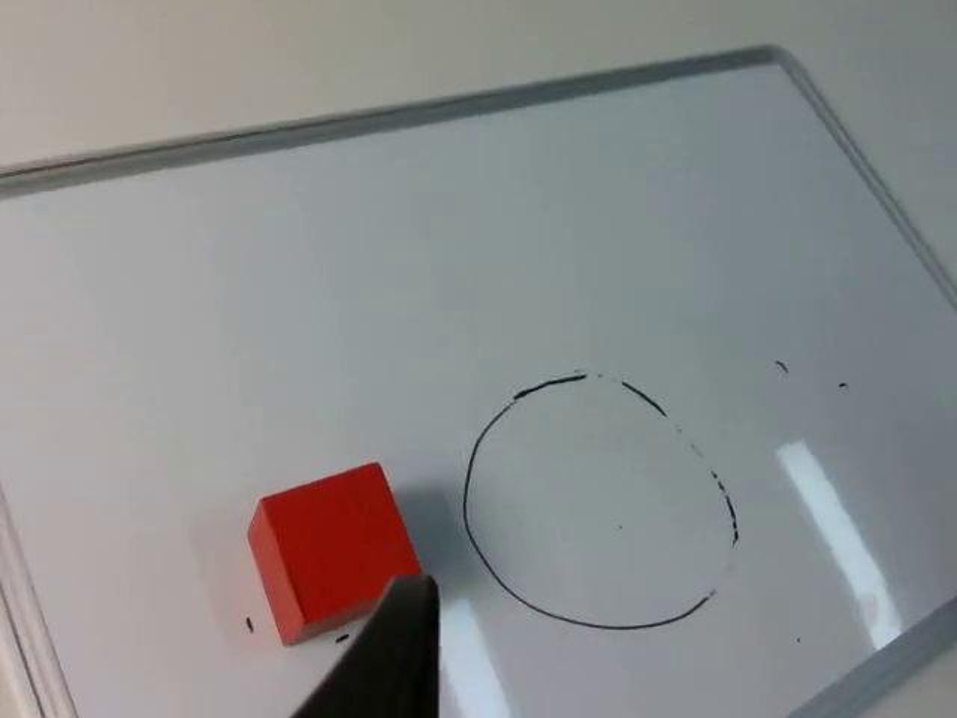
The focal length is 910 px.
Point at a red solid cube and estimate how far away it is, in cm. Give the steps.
Position in the image: (331, 546)
Opposite edges: (260, 577), (405, 526)
Size in the image = √((405 - 260)² + (577 - 526)²) = 154 px
Actual size ≈ 6.3 cm
Distance from the camera = focal length · actual size / size in the image = 910 · 6.3 / 154 = 37.2 cm
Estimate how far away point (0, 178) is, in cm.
42.2
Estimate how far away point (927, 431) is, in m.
0.549
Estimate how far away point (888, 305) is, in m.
0.588
